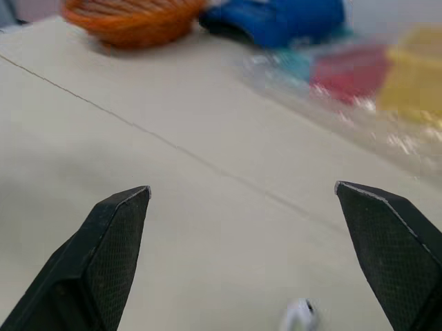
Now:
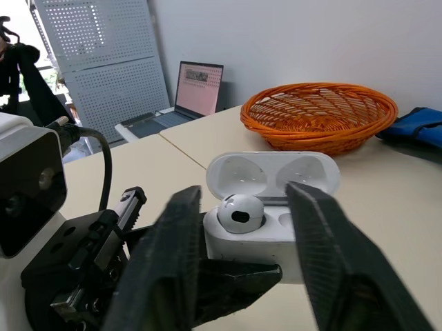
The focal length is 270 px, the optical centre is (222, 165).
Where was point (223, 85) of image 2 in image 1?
out of view
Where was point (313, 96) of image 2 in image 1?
out of view
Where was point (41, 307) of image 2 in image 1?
moved
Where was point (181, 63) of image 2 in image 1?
out of view
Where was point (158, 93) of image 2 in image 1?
out of view
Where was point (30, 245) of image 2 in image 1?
out of view
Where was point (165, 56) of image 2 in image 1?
out of view
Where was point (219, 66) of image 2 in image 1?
out of view
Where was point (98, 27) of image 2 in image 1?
out of view
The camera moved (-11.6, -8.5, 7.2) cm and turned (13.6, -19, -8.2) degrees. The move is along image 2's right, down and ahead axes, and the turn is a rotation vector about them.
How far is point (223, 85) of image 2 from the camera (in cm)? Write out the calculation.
Same point in image 1: out of view, so can't triangulate
Depth ≈ 103.7 cm
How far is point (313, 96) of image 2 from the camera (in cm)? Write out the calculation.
Same point in image 1: out of view, so can't triangulate
Depth ≈ 63.7 cm
